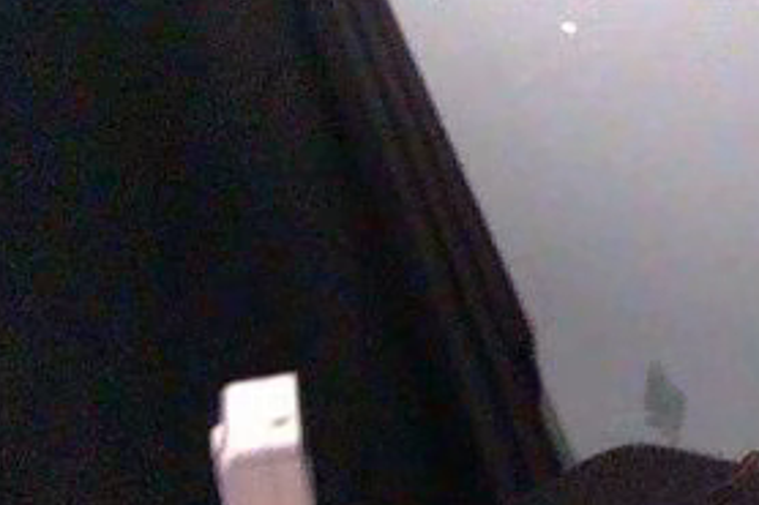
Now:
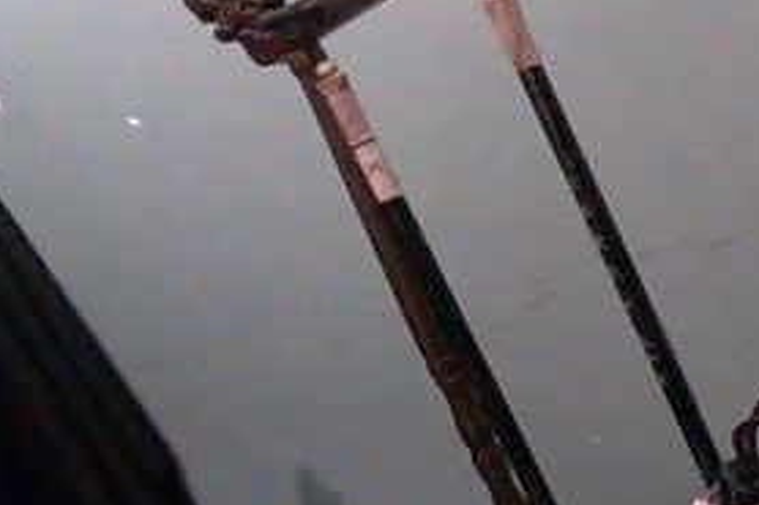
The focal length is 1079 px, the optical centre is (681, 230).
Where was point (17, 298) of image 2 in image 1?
[425, 167]
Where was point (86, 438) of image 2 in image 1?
[462, 299]
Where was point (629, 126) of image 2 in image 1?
out of view
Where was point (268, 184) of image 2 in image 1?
[690, 108]
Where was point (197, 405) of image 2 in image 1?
[565, 290]
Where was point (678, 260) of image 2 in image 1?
out of view
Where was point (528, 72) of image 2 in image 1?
out of view
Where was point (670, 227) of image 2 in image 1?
out of view
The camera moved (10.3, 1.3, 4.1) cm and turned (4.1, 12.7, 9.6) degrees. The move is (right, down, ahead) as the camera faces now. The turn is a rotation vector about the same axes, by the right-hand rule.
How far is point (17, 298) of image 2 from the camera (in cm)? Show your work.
Same point in image 1: (425, 167)
Lens distortion: too large to triangulate
Depth ≈ 93.1 cm
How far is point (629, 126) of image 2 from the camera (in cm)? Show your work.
Same point in image 1: out of view, so can't triangulate
Depth ≈ 53.3 cm
